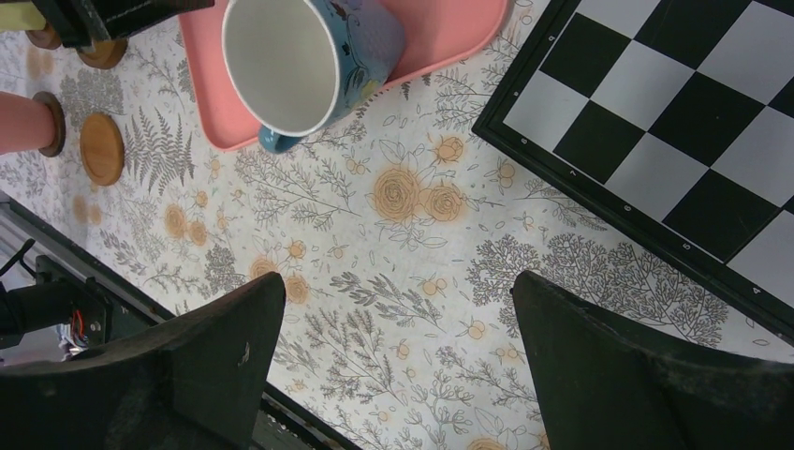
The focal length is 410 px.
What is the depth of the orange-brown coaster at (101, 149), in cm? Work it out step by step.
Physical size ≈ 8.9 cm
Opposite edges: (99, 113), (105, 185)
Size in the image = √((105 - 99)² + (185 - 113)²) = 72 px
Depth = focal length × physical size / size in the image = 410 × 8.9 / 72 = 50.7 cm
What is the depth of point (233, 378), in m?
0.10
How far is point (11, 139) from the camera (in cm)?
51.7
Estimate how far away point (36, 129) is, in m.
0.54
